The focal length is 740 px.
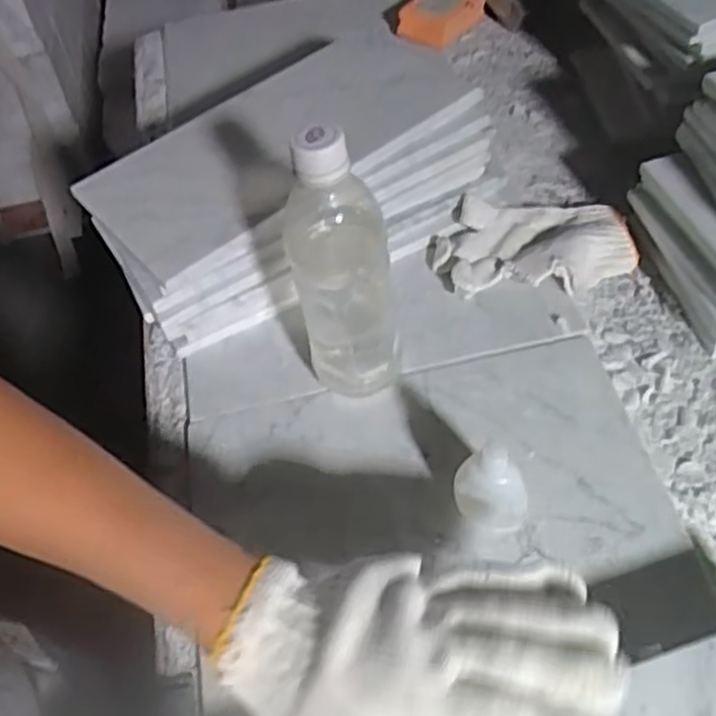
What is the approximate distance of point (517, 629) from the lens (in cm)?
33.1

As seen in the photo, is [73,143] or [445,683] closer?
[445,683]

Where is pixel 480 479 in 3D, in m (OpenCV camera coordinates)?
(0.071, 0.071, 0.432)

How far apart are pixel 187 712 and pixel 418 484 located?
19.7 cm

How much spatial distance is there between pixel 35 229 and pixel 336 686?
1591 mm

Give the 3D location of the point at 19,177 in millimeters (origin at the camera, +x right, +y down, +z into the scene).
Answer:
(-750, -401, 1645)

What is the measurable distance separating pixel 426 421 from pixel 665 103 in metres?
0.371

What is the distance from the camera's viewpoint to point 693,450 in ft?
1.648

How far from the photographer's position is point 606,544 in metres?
0.459

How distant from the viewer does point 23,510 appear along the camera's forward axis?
33.3 centimetres

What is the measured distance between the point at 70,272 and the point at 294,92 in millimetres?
1228

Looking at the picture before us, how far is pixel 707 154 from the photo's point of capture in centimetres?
53.3

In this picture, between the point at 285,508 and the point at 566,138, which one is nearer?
the point at 285,508

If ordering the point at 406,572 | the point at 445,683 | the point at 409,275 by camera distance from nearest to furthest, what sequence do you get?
the point at 445,683
the point at 406,572
the point at 409,275

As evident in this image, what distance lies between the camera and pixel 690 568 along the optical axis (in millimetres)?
450

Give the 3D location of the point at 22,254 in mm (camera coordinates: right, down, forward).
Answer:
(-764, -236, 1689)

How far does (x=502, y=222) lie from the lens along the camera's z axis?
0.633 m

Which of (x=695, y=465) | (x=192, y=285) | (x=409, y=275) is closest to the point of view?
(x=695, y=465)

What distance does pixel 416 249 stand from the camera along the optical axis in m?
0.628

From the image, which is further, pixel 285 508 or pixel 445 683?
pixel 285 508

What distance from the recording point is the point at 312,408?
1.783 feet

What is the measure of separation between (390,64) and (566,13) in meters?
0.265

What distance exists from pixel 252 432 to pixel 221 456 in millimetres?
28
